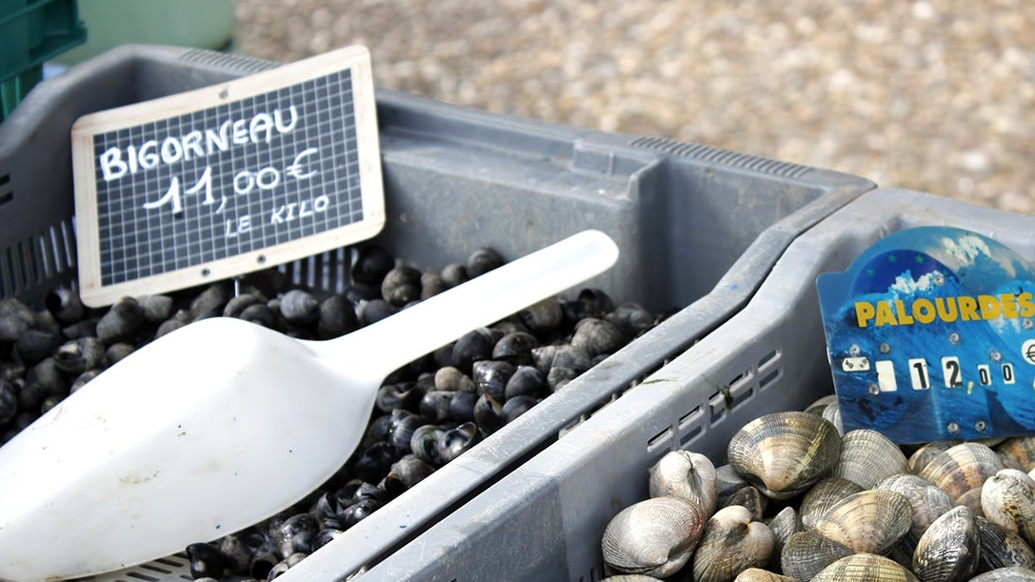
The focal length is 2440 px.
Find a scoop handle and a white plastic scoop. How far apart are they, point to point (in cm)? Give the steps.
Scoop handle: at (469, 307), depth ≈ 100.5 cm
White plastic scoop: at (209, 432), depth ≈ 93.1 cm
Gap in the image plane ≈ 10.7 cm
Depth gap = 100.5 - 93.1 = 7.4 cm
Straight-line distance = sqrt(gap in the image plane^2 + depth gap^2) = sqrt(10.7^2 + 7.4^2) = 13.0 cm
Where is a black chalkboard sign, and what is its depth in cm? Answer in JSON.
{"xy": [226, 179], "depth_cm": 110.9}
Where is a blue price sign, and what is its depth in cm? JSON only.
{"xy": [949, 340], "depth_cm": 97.0}
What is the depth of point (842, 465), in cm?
94.5
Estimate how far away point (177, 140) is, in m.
1.111
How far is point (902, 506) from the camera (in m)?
0.889
